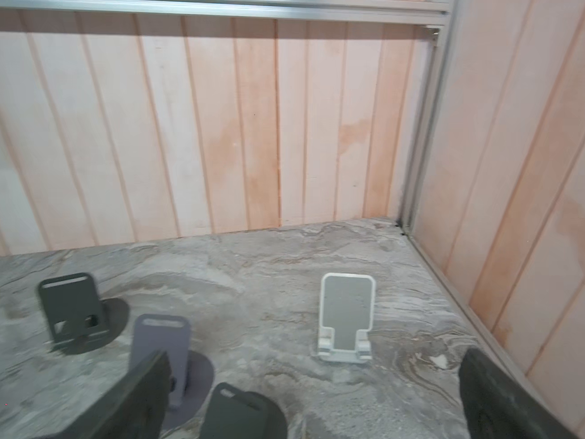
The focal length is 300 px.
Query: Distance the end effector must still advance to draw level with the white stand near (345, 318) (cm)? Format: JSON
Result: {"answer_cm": 20.7}
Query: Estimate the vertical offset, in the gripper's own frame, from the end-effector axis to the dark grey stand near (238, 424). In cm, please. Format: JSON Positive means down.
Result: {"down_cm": 20.5}
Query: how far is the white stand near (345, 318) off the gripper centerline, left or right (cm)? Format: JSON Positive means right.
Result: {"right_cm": 4.4}
